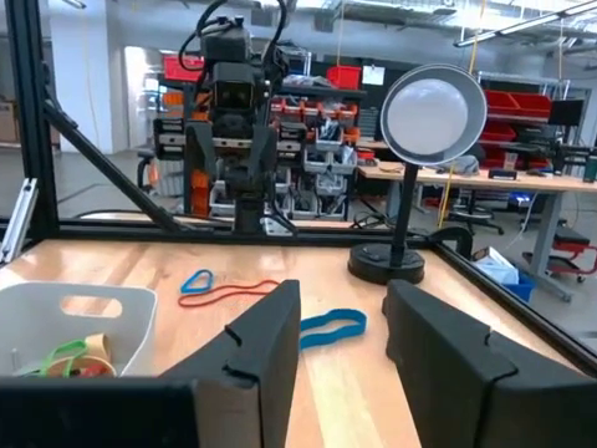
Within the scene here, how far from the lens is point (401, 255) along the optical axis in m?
0.674

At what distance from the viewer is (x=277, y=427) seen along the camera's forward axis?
74 mm

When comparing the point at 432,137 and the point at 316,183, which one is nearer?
the point at 432,137

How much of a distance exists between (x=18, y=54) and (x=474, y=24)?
16.763 feet

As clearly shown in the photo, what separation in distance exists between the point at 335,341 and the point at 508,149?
10.876 ft

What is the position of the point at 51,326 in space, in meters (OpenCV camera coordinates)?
(-0.230, 0.096, 0.377)

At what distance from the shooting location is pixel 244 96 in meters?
0.478

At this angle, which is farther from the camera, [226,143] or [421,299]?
[226,143]

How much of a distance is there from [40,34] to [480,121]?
67.1 cm

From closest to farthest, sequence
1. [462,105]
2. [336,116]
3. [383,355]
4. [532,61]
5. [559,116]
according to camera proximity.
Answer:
[383,355] < [462,105] < [336,116] < [559,116] < [532,61]

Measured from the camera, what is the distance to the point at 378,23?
4590mm

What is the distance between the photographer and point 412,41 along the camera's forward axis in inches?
182.50

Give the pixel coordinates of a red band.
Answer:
(229,290)

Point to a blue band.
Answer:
[331, 326]

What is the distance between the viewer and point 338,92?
216.0 centimetres

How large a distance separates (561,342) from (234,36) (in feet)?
1.749

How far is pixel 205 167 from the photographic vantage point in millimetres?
452

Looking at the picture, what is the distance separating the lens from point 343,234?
800 millimetres

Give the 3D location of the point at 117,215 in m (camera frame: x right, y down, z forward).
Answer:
(-0.373, -0.017, 0.837)
